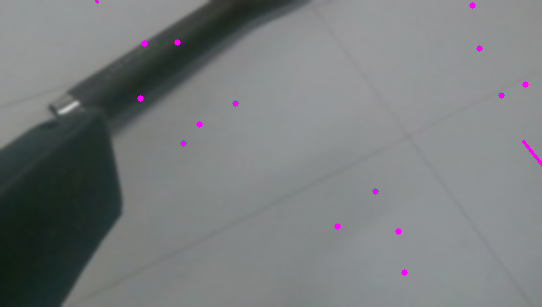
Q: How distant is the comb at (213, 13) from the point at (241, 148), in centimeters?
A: 7.0
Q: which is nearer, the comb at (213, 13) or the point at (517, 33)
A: comb at (213, 13)
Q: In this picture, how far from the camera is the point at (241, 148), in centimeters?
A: 20.2
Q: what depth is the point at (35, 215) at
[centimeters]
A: 6.7
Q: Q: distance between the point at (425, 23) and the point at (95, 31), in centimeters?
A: 17.8
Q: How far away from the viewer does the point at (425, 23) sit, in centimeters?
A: 25.1
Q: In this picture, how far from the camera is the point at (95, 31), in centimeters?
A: 22.4
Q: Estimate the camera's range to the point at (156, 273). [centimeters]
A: 17.4
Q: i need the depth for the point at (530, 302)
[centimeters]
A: 18.1
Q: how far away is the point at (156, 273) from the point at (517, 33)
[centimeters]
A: 24.1
